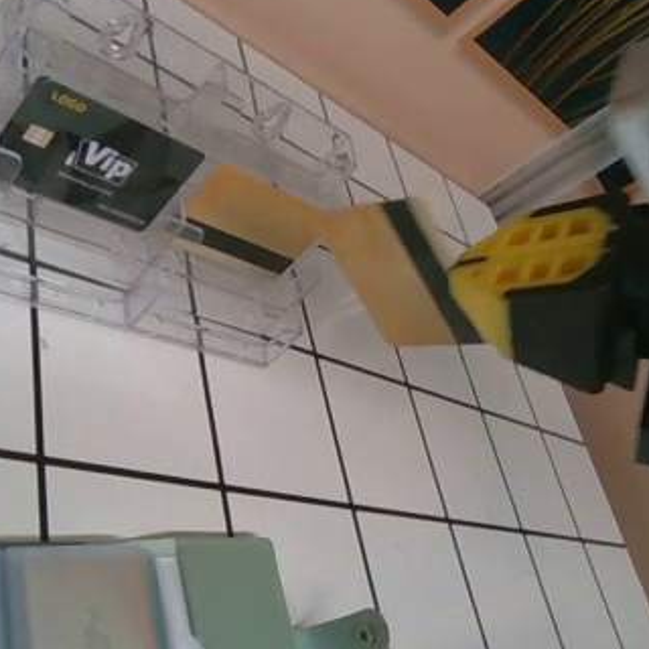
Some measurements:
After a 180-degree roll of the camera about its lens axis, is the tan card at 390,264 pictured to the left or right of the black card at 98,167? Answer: left
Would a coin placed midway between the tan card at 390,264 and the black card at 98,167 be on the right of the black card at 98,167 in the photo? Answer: yes
